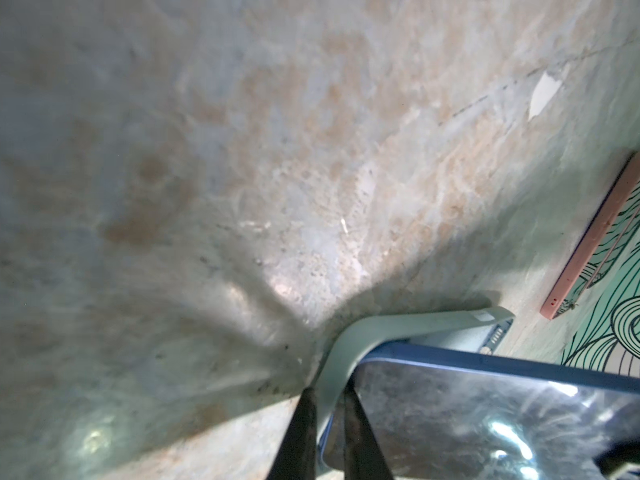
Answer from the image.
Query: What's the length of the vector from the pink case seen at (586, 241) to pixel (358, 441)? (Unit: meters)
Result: 0.27 meters.
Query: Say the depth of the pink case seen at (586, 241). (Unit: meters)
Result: 0.22 meters.
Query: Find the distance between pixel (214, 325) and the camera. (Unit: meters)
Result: 0.07 meters.
